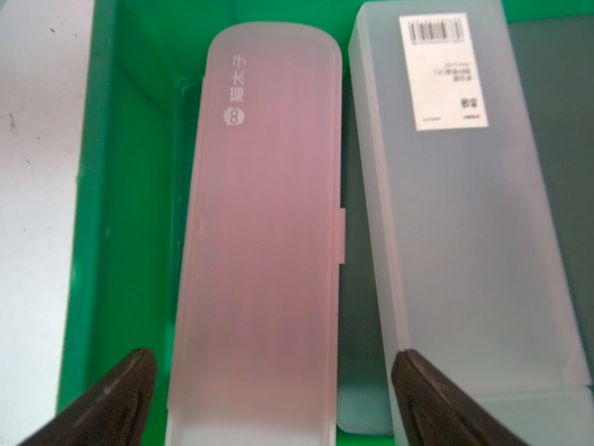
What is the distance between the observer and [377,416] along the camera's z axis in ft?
0.434

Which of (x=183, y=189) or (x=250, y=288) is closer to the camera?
(x=250, y=288)

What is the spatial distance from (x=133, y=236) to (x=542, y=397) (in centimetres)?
19.0

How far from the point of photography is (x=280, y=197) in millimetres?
124

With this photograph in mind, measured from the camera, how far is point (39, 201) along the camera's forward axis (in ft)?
0.507

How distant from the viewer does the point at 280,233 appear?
0.396 ft

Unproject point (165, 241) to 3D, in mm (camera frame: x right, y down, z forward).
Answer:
(-81, 10, 148)

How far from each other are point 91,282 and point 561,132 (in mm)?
247

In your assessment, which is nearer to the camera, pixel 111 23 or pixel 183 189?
pixel 111 23

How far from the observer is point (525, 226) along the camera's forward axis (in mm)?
117

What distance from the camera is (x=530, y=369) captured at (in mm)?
106

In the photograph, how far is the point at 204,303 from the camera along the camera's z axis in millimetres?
113

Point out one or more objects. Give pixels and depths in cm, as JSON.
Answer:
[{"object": "grey case", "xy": [455, 193], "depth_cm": 11.7}, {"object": "storage box", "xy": [116, 193], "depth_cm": 11.1}]

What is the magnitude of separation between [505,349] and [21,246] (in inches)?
10.54

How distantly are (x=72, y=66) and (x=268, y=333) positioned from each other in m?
0.220

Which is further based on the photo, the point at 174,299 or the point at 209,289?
the point at 174,299

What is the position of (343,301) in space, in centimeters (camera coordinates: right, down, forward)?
(2.5, 4.1, 14.1)

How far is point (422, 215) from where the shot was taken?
0.116 meters
